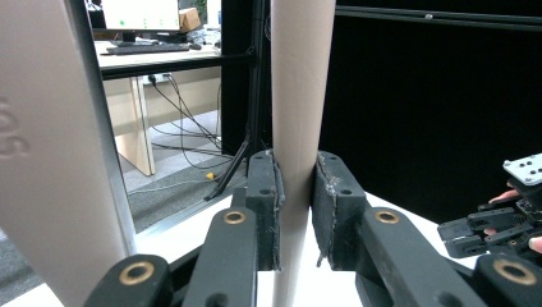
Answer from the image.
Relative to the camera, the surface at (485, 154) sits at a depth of 39.4 in.
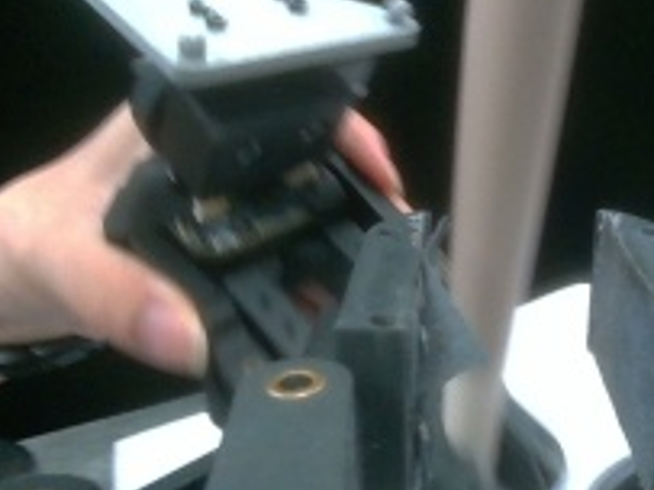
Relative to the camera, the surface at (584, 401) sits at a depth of 18.1 in.
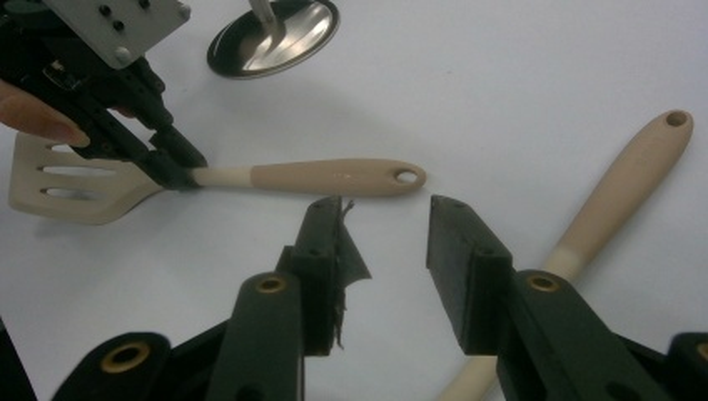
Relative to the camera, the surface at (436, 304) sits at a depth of 7.4 in.
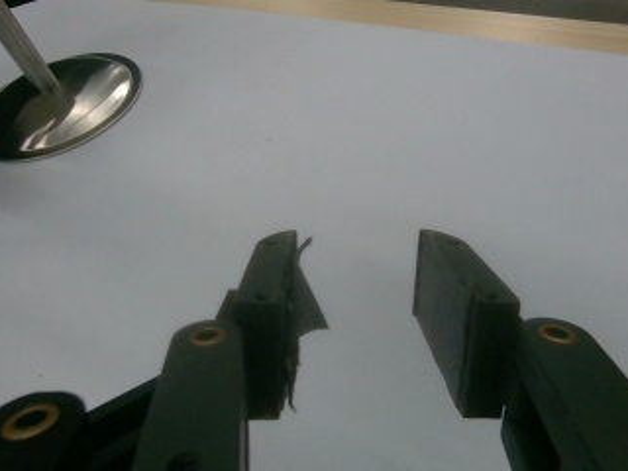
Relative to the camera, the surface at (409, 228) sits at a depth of 9.6 in.
